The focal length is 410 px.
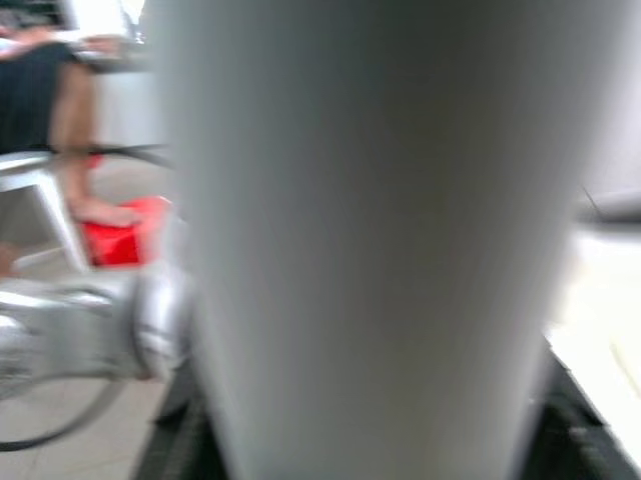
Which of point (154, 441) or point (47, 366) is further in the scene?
point (47, 366)

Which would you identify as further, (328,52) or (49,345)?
(49,345)

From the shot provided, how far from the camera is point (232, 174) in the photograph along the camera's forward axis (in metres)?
0.048

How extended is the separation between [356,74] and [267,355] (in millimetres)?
39

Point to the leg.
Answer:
(370,241)

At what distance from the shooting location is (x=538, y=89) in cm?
4.1

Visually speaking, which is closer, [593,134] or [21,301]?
[593,134]

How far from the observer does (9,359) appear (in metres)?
0.206

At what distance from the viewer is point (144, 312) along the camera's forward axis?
19.5 cm

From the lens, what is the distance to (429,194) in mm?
44

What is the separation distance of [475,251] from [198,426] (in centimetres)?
4.9

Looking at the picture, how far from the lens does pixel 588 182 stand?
5.1 cm

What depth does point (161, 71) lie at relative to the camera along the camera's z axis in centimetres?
4.7

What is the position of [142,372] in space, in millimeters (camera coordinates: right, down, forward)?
(-97, 75, 217)

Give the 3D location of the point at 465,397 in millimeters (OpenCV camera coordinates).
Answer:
(21, 23, 57)

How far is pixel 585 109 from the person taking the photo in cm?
4.4
